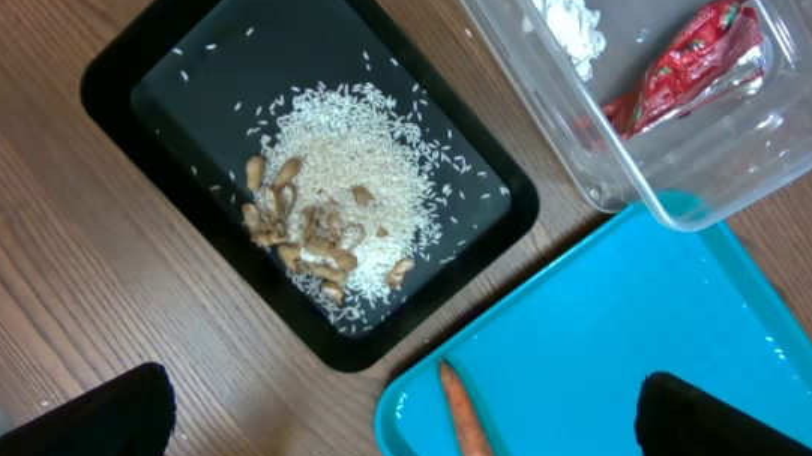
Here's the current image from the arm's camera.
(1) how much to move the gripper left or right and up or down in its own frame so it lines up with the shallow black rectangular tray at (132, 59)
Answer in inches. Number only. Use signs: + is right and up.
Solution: -7.3, 1.0
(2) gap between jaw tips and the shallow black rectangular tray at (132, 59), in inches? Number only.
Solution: 13.0
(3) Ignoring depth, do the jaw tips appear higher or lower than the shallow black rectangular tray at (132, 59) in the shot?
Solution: lower
